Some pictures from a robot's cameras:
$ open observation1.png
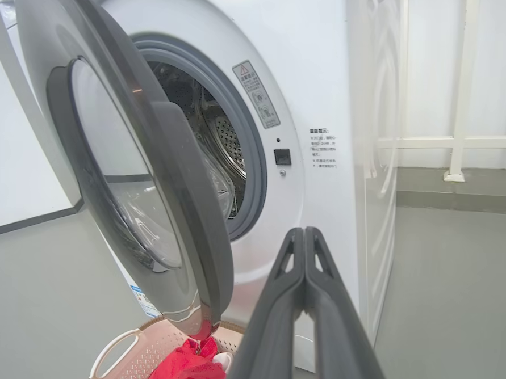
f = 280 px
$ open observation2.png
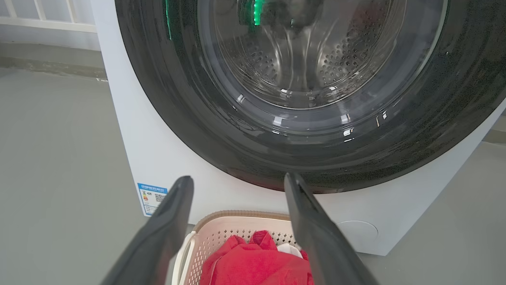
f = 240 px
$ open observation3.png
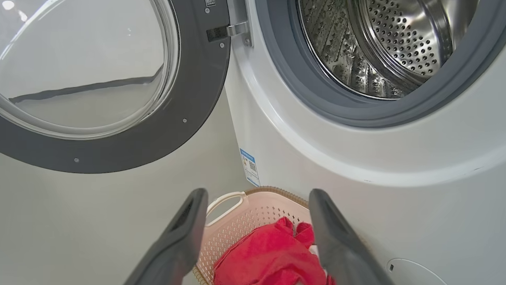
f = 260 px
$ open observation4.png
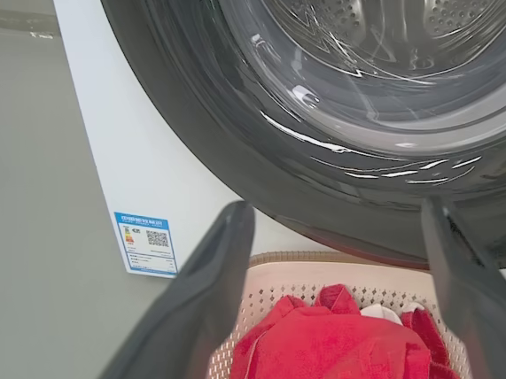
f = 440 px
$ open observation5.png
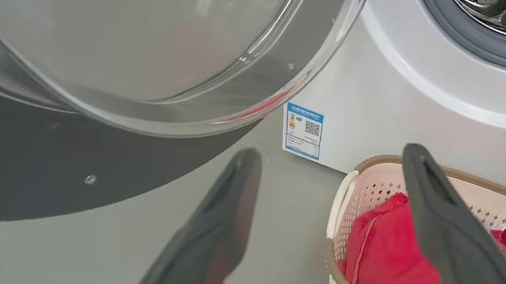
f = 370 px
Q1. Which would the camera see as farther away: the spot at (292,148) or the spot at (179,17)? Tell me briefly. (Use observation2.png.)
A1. It's the spot at (292,148).

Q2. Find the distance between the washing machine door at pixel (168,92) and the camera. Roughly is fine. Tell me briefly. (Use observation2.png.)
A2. Approximately 31 centimeters.

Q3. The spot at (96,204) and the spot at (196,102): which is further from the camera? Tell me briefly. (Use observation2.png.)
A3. The more distant is the spot at (96,204).

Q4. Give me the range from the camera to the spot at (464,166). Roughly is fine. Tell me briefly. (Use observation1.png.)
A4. That's 96 centimeters.

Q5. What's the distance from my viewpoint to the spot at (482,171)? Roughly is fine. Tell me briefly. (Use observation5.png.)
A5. Maybe 45 centimeters.

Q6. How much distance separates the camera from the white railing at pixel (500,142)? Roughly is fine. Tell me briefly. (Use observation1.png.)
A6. 80 centimeters from the camera.

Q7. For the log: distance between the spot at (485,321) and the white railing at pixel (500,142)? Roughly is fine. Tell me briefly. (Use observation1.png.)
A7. Straight line: 63 centimeters.

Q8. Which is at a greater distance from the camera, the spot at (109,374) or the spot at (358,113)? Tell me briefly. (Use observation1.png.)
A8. It would be the spot at (109,374).

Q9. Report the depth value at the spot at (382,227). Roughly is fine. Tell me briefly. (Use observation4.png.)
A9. The camera is 37 centimeters from the spot at (382,227).

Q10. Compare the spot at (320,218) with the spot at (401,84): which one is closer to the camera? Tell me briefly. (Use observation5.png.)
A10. It's the spot at (401,84).

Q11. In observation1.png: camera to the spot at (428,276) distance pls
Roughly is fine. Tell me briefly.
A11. Close to 64 centimeters.

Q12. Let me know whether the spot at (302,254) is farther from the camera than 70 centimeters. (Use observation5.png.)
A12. No.

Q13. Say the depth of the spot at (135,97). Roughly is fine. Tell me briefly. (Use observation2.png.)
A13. Approximately 35 centimeters.

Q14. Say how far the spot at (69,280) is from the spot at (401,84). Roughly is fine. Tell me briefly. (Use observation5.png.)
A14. About 48 centimeters apart.

